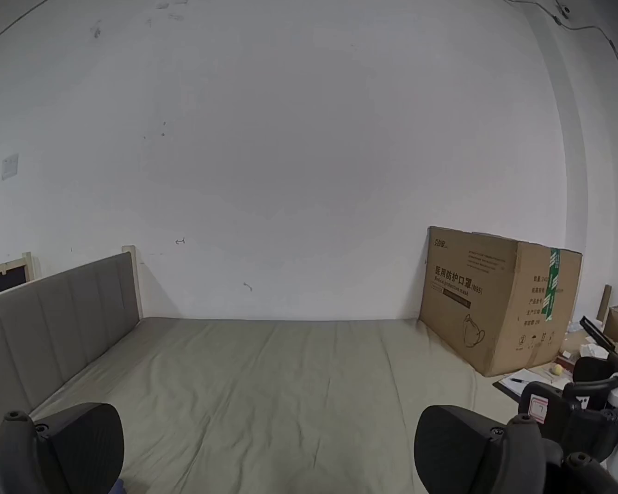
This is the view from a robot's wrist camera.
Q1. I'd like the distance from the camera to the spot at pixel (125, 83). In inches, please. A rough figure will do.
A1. 40

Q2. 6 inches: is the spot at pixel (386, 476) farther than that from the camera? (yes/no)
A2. Yes

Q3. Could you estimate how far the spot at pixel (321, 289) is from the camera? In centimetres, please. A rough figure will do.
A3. 127

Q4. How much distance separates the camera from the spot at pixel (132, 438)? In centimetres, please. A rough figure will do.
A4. 40

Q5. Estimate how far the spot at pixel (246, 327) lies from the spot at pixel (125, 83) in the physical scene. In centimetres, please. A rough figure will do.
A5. 147

